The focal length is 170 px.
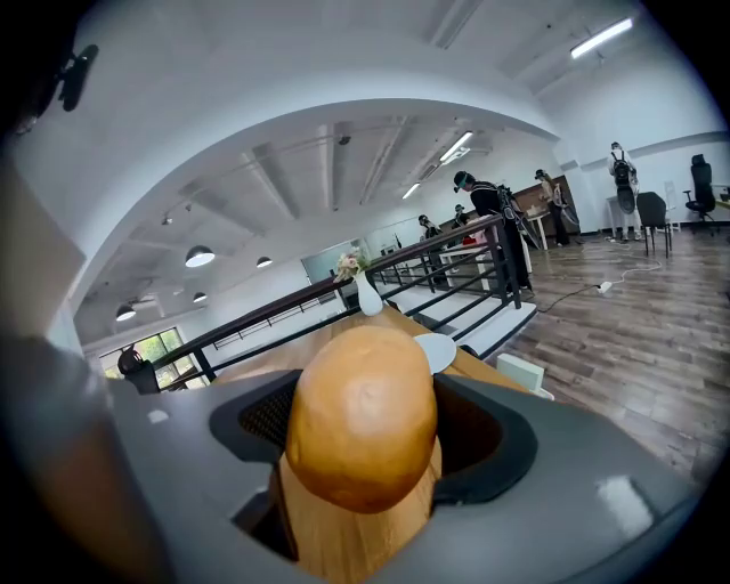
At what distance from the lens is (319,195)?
526.8 centimetres

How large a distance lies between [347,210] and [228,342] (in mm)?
7368

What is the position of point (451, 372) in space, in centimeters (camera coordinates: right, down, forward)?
(15.9, 15.7, 28.8)

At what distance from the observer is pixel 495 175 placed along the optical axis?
3.386 m

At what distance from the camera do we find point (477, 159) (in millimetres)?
3622

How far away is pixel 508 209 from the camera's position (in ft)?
4.768

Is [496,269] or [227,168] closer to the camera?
[496,269]

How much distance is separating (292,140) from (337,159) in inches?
51.59

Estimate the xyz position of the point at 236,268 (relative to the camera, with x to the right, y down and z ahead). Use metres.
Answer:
(-5.017, -0.795, 5.736)

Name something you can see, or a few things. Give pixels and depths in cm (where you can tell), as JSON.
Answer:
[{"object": "plate", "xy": [436, 353], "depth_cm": 35.1}, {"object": "roll", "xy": [359, 412]}]

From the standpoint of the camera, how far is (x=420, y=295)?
3.231 meters

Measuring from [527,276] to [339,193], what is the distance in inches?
223.11

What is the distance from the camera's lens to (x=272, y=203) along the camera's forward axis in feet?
14.477

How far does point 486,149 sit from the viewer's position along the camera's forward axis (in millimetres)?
3160

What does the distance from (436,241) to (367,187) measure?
5341mm

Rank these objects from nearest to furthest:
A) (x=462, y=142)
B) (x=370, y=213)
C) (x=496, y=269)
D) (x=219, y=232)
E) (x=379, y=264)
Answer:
(x=379, y=264) < (x=496, y=269) < (x=462, y=142) < (x=219, y=232) < (x=370, y=213)

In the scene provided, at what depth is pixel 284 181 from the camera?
3783mm

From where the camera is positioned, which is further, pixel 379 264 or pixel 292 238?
pixel 292 238
